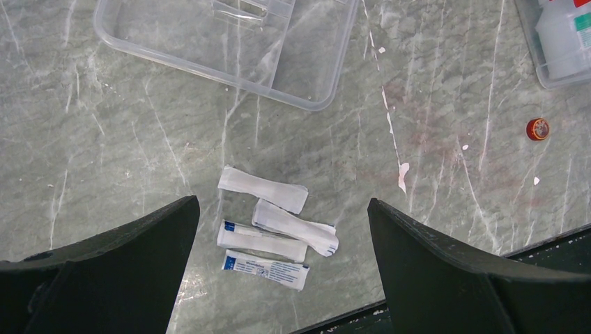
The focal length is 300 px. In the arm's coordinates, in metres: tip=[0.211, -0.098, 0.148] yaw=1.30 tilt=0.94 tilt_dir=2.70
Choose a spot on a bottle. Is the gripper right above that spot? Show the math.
Bottle: pixel (563, 27)
Where the gripper would land: (255, 191)
Offset right in the image ≈ 0.318 m
Offset up in the image ≈ 0.177 m
Image right, in the arm's axes = (cos(yaw), sin(yaw)) = (cos(1.30), sin(1.30)) = (0.267, 0.964)
Image up, in the arm's axes = (-sin(yaw), cos(yaw)) = (-0.964, 0.267)
Move = offset right × image right + offset up × image up = 0.318 × (0.267, 0.964) + 0.177 × (-0.964, 0.267) = (-0.086, 0.354) m
New position = tip + move = (0.211, -0.098) + (-0.086, 0.354) = (0.125, 0.256) m
Distance to move = √((-0.086)² + 0.354²) = 0.364 m
Lined up (within 0.02 m)? 0.364 ≥ 0.02, so no
